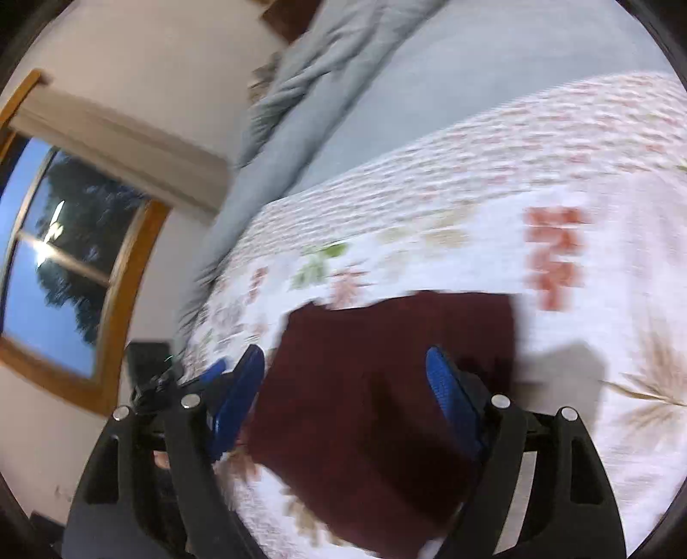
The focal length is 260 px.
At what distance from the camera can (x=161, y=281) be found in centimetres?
128.1

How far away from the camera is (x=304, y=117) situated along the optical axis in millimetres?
638

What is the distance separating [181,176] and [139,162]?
0.29 meters

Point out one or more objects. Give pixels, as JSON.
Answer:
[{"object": "window", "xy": [65, 267]}]

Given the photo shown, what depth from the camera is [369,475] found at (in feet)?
0.61

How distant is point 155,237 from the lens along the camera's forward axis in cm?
124.5

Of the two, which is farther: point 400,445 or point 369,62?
point 369,62

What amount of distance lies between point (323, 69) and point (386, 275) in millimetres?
689

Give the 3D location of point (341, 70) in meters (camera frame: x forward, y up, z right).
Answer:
(0.582, 0.614, -0.010)

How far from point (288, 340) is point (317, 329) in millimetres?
67

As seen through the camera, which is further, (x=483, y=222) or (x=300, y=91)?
(x=300, y=91)

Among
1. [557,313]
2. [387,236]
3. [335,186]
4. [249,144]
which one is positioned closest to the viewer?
[557,313]

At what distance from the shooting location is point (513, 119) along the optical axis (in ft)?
0.66

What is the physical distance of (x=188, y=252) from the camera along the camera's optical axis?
1375mm

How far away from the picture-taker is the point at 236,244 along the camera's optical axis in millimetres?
778

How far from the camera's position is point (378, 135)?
431mm

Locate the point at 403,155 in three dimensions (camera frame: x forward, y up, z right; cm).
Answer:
(35.0, 18.7, 8.6)

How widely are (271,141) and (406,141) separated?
524 millimetres
